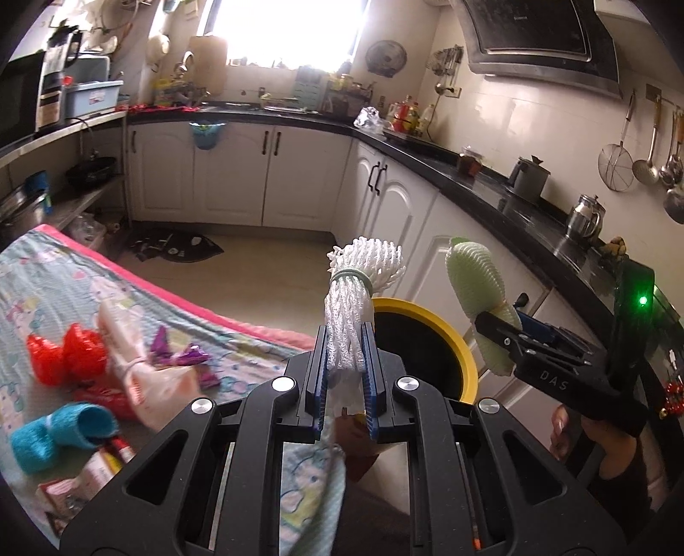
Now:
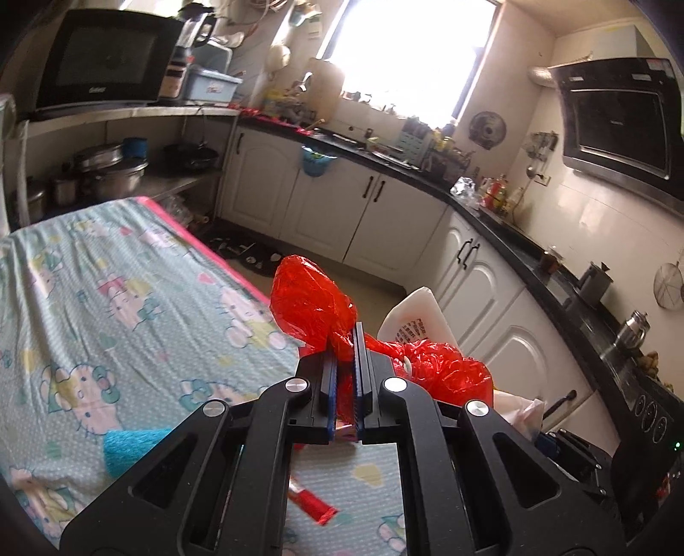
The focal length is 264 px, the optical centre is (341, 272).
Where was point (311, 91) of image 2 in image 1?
[196, 69]
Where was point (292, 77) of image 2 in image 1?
[175, 61]
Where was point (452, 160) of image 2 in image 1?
[354, 95]
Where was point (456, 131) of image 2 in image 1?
[353, 67]
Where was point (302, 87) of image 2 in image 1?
[183, 67]
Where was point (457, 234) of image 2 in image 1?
[366, 163]
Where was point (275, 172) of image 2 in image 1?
[173, 157]
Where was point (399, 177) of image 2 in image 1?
[295, 124]
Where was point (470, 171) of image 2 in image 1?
[375, 102]
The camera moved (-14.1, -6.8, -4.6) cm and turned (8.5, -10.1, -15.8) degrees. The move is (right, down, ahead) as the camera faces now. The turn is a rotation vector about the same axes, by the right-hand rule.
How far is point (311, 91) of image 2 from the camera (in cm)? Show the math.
In image 1: (196, 69)
Lens distortion: too large to triangulate
Estimated depth ≈ 148.1 cm
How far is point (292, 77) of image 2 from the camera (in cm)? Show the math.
In image 1: (175, 61)
Lens distortion: too large to triangulate
Estimated depth ≈ 145.5 cm
